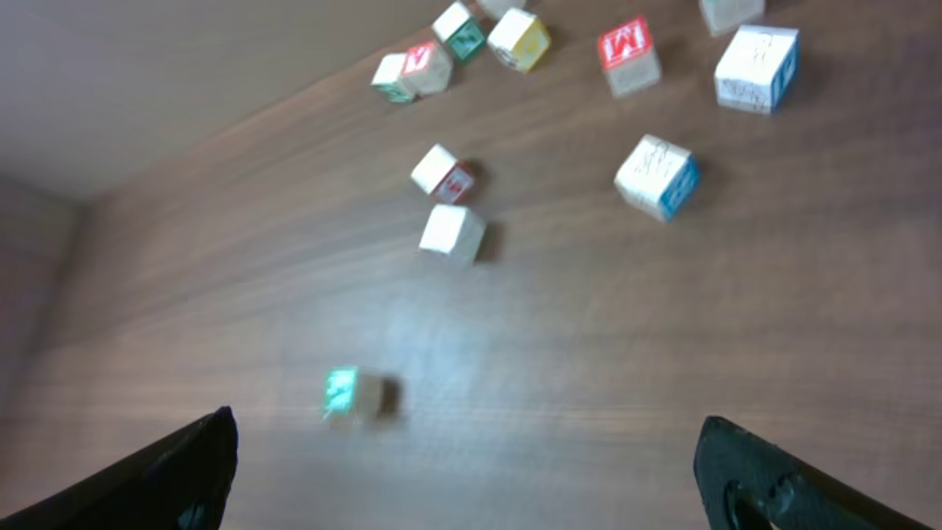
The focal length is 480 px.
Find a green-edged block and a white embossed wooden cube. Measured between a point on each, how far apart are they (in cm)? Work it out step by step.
Green-edged block: at (465, 43), depth ~ 41.5 cm
White embossed wooden cube: at (626, 44), depth ~ 30.4 cm
Gap across the image ~ 11.5 cm
Depth gap = 41.5 - 30.4 = 11.1 cm
Distance = sqrt(gap across the image**2 + depth gap**2) = sqrt(11.5**2 + 11.1**2) = 16.0 cm
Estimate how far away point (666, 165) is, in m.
0.264
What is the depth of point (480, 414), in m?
0.309
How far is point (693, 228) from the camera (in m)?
0.275
